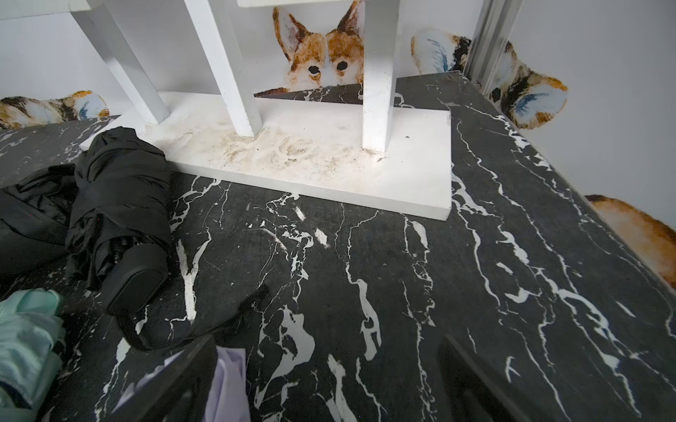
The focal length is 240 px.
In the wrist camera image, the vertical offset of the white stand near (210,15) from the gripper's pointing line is 14 centimeters up.
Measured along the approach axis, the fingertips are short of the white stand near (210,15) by 20 centimeters.
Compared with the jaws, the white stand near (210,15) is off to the left.
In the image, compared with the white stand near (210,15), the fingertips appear lower.
